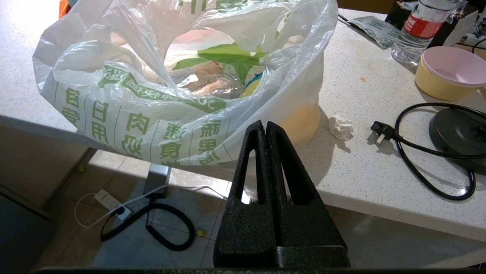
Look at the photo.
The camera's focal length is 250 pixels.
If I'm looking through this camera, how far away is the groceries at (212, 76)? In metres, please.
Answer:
Somewhere near 0.462 m.
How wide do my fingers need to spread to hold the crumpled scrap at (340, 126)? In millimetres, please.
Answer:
Maybe 41 mm.
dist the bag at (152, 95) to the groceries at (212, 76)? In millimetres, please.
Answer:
That's roughly 158 mm.
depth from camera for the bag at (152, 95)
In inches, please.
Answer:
Approximately 13.0 in.
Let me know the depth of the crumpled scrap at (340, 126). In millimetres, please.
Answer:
The depth is 414 mm.
